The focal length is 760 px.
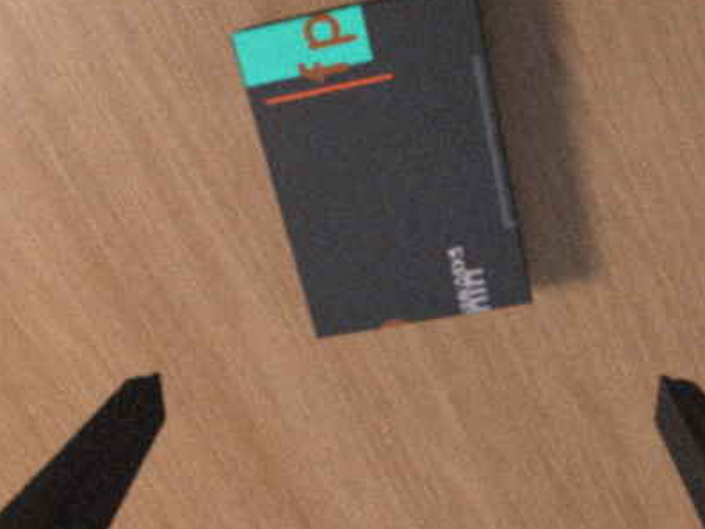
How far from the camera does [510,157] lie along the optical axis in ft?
0.729

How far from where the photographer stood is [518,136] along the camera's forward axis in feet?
0.720

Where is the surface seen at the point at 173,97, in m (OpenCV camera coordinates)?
(-0.053, -0.050, 0.227)

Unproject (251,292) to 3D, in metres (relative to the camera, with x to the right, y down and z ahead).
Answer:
(-0.032, 0.009, 0.251)

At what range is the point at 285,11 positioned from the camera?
21.3 cm

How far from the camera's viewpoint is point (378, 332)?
251 millimetres

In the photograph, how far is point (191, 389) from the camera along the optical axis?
269 millimetres

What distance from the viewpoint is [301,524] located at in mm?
287

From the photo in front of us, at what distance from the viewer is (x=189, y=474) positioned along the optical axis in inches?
11.16

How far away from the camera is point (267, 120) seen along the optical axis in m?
0.206

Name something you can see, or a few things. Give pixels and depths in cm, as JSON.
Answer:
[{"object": "box", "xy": [388, 157], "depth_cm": 20.6}]

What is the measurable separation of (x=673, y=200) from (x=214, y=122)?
0.140 m

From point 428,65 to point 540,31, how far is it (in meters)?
0.038
